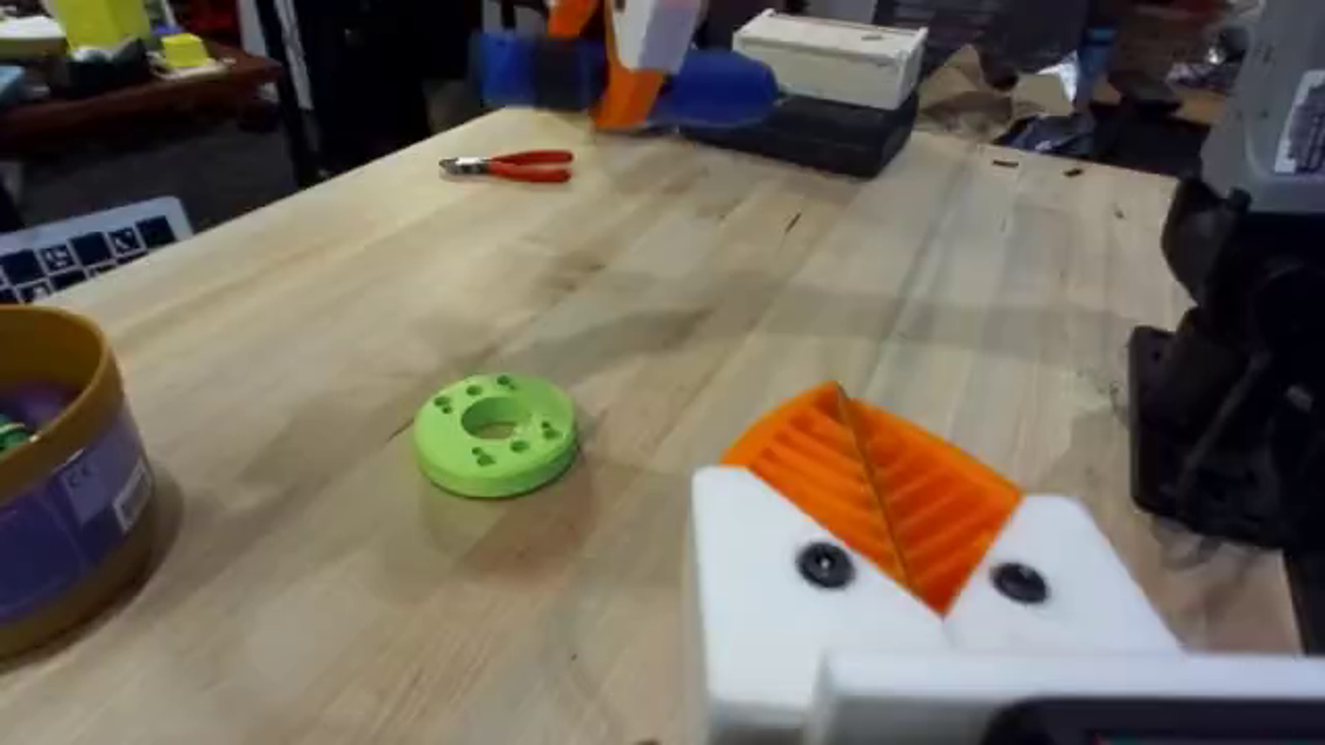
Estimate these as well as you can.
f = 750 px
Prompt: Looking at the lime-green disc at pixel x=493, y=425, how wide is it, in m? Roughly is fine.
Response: About 0.08 metres across.

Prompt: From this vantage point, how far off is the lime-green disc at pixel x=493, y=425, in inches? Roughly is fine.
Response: Roughly 17 inches from the viewpoint.

